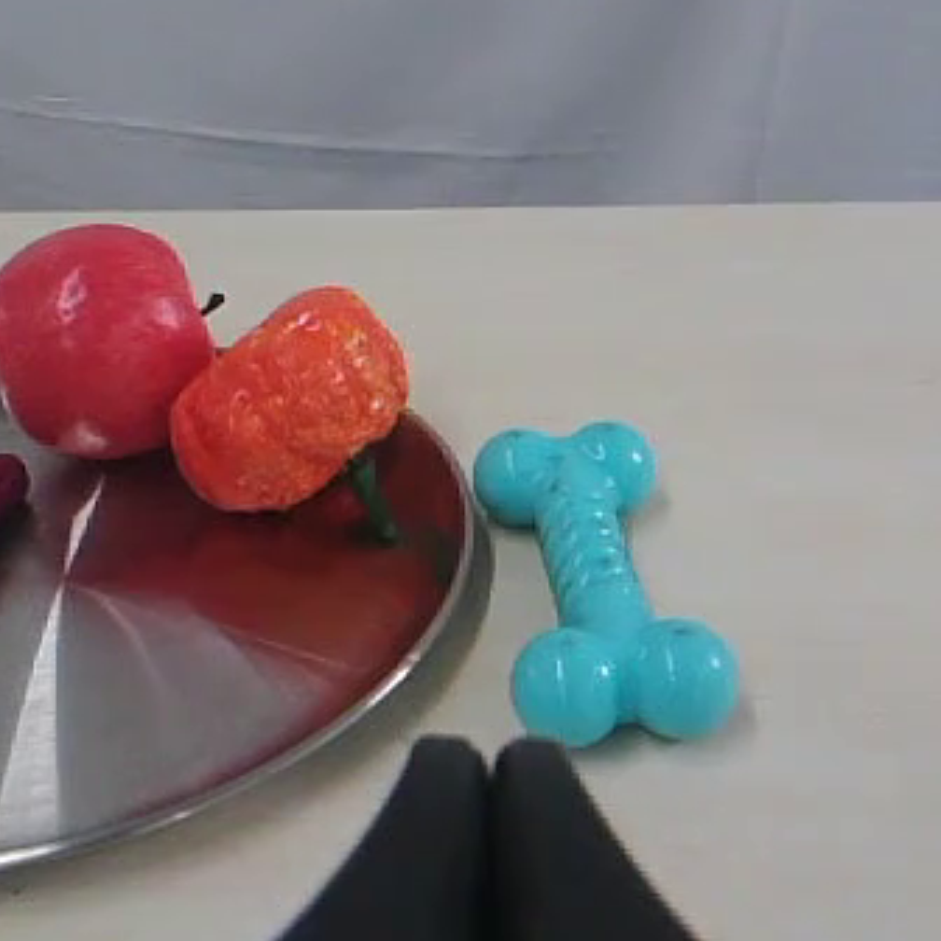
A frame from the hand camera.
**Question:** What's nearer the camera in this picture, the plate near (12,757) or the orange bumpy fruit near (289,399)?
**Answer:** The plate is closest.

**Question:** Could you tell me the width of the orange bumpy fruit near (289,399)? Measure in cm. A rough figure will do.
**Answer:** Best guess: 5 cm.

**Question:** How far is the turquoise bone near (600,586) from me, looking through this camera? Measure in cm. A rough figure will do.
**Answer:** About 39 cm from the camera.

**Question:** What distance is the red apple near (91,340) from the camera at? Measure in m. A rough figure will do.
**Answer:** Somewhere near 0.46 m.

